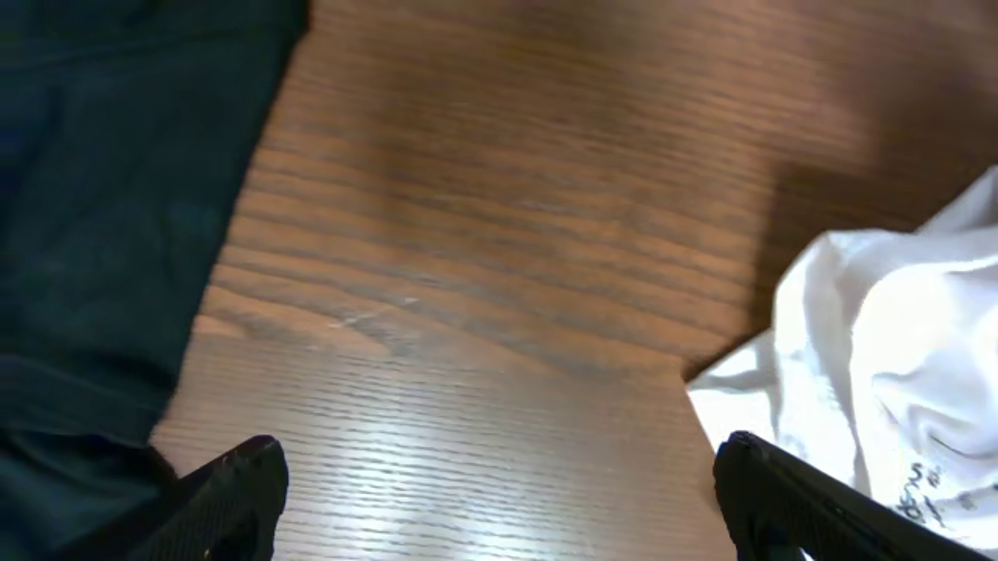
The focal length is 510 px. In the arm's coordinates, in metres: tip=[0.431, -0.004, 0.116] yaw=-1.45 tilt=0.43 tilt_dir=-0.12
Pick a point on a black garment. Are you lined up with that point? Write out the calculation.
Black garment: pixel (108, 203)
Going straight down, the gripper lands at: (469, 347)
Offset right in the image ≈ -0.143 m
Offset up in the image ≈ 0.059 m
Image right, in the arm's axes = (cos(yaw), sin(yaw)) = (cos(-1.45), sin(-1.45)) = (0.121, -0.993)
Image up, in the arm's axes = (-sin(yaw), cos(yaw)) = (0.993, 0.121)
Move = offset right · image right + offset up · image up = -0.143 · (0.121, -0.993) + 0.059 · (0.993, 0.121) = (0.041, 0.149) m
Target = tip + move = (0.431, -0.004) + (0.041, 0.149) = (0.472, 0.145) m
Distance to move = √(0.041² + 0.149²) = 0.155 m
Lined up (within 0.02 m)? 0.155 ≥ 0.02, so no
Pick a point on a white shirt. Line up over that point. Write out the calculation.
White shirt: pixel (889, 374)
Going straight down, the gripper lands at: (469, 347)
Offset right in the image ≈ 0.153 m
Offset up in the image ≈ -0.002 m
Image right, in the arm's axes = (cos(yaw), sin(yaw)) = (cos(-1.45), sin(-1.45)) = (0.121, -0.993)
Image up, in the arm's axes = (-sin(yaw), cos(yaw)) = (0.993, 0.121)
Move = offset right · image right + offset up · image up = 0.153 · (0.121, -0.993) + (-0.002) · (0.993, 0.121) = (0.017, -0.152) m
Target = tip + move = (0.431, -0.004) + (0.017, -0.152) = (0.448, -0.156) m
Distance to move = √(0.017² + (-0.152)²) = 0.153 m
Already lined up (within 0.02 m)? 0.153 ≥ 0.02, so no
